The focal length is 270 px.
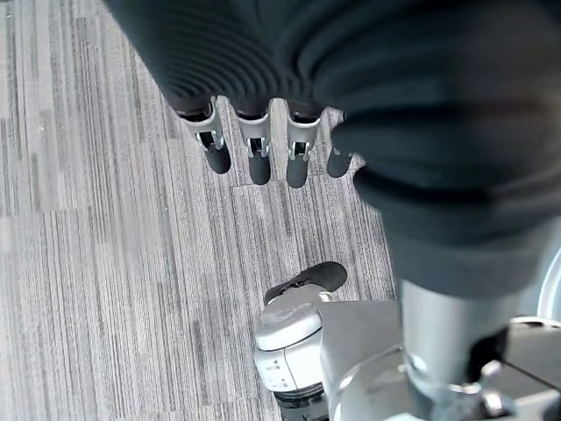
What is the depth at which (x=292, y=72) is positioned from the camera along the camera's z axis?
0.067m

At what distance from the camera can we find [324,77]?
6.1 centimetres

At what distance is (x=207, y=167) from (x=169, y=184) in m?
0.087

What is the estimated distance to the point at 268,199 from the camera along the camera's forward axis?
578 millimetres

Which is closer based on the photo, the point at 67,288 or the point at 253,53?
the point at 253,53

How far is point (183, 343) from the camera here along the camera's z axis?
1.811 ft

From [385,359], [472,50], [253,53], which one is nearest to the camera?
[472,50]

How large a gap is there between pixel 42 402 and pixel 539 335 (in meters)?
0.783

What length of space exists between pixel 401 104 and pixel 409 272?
1.57 inches

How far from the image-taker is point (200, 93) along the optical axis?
0.093 metres

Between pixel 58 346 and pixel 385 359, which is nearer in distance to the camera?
pixel 385 359

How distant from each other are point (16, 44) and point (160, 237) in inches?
20.84

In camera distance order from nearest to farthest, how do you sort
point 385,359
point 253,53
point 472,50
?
point 472,50
point 253,53
point 385,359

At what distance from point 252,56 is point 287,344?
0.773ft

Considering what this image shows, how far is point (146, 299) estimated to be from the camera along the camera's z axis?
21.88 inches

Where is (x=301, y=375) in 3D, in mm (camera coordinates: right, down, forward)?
(13, 136, 247)

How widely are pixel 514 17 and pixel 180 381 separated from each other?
659 millimetres

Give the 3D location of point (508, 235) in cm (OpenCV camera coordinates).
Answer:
(4.0, 0.2, 4.9)

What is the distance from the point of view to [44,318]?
0.544 m

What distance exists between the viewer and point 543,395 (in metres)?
0.083

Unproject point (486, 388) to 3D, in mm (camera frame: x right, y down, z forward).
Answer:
(65, 54, 89)

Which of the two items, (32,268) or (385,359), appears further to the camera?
(32,268)

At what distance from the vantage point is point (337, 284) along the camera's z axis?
53.6 centimetres
